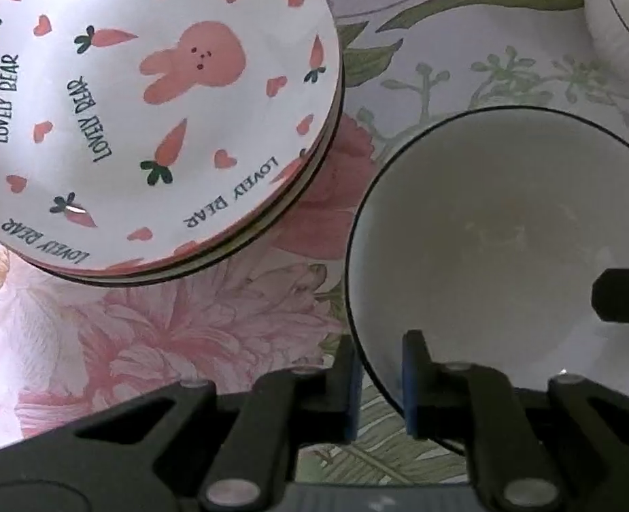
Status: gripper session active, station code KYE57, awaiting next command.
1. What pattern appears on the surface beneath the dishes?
A floral pattern with leaves
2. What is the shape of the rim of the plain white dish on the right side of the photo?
The rim of the plain white dish is round.
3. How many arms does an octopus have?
An octopus has eight arms.
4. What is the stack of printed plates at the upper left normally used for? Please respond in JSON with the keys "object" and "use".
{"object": "plates", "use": "serving and eating food"}
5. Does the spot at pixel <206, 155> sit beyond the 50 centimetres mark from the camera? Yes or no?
No
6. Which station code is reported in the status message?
KYE57
